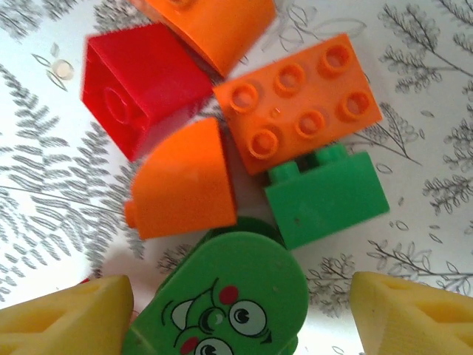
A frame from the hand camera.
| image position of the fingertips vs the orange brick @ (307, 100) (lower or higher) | lower |
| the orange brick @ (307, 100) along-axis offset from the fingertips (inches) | 1.0 |
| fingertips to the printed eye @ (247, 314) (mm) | 18 |
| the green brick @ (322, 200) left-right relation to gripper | right |
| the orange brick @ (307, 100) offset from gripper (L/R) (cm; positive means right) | +2.1 |
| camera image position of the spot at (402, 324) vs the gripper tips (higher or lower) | lower |
